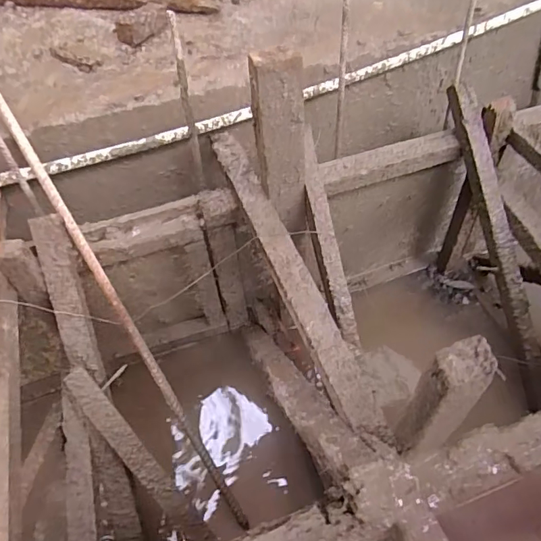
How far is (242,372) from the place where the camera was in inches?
44.89

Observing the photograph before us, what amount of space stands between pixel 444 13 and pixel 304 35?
1.084 feet

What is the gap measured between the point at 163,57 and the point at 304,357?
0.747 m

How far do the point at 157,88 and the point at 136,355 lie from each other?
0.595 metres

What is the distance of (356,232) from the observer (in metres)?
1.110

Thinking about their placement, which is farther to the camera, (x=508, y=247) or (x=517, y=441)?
(x=508, y=247)

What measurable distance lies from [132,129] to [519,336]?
0.877 meters

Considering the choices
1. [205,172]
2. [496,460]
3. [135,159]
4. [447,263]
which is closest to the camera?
[496,460]

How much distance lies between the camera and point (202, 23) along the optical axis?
1.077 m

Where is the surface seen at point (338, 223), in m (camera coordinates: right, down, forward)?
(0.154, -0.108, 1.063)

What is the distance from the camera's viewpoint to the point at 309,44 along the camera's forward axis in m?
1.038

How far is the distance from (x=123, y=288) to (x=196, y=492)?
440mm

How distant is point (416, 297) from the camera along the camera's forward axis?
1.218 m

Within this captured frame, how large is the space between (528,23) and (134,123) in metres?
0.888

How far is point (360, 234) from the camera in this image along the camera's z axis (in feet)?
3.697

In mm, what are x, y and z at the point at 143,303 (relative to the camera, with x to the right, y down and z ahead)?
(-283, 74, 1040)

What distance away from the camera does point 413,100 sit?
3.488ft

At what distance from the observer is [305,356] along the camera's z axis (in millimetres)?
1132

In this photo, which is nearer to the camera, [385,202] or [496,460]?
[496,460]

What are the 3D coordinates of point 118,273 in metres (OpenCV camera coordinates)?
(-0.314, 0.007, 0.965)

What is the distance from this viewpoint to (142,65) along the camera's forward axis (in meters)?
0.952

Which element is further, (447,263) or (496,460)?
(447,263)

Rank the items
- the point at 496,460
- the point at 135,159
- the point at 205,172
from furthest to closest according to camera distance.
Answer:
the point at 205,172
the point at 135,159
the point at 496,460
